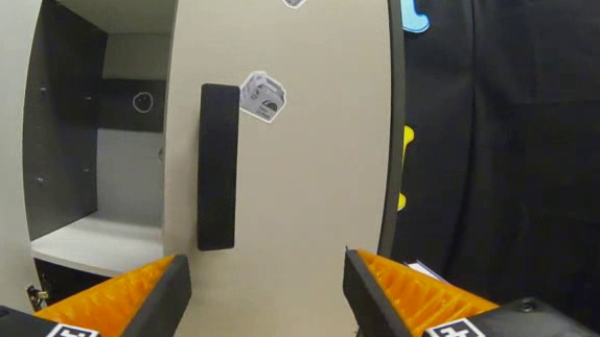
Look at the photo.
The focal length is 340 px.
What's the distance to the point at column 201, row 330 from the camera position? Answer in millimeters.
The camera is 345mm from the point at column 201, row 330.

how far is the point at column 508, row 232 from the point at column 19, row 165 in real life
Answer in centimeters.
roughly 128.2cm

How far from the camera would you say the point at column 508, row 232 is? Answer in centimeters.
That's 96.1cm.

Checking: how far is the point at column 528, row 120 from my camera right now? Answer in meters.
The camera is 0.876m from the point at column 528, row 120.

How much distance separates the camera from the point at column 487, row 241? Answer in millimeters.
Depth: 1043mm.

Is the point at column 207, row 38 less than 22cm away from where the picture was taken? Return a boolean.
false

